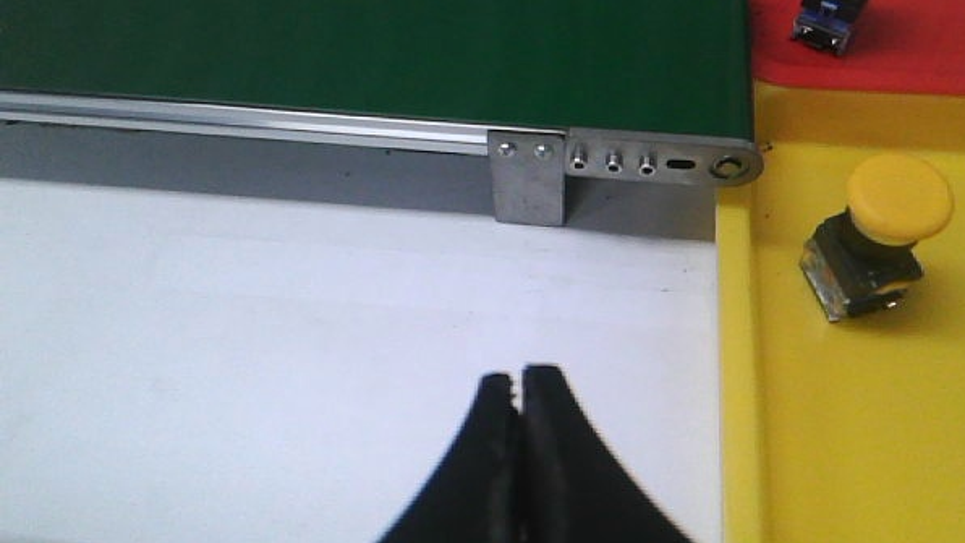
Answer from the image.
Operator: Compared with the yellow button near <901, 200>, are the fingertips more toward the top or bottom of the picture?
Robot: bottom
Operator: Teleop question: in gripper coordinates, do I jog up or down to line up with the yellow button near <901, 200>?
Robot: down
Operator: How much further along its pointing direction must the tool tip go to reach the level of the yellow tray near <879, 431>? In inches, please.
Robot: ~6.9 inches
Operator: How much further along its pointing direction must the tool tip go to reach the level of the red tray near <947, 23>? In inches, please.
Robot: ~14.2 inches
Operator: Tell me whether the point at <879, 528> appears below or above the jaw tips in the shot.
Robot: below
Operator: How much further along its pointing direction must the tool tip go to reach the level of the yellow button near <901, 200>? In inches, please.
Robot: ~7.1 inches
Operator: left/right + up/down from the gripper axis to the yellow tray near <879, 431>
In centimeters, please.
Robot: right by 14.4 centimeters, then down by 12.5 centimeters
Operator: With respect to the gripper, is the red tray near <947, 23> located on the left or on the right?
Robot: right
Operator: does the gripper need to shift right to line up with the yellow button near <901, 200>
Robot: yes
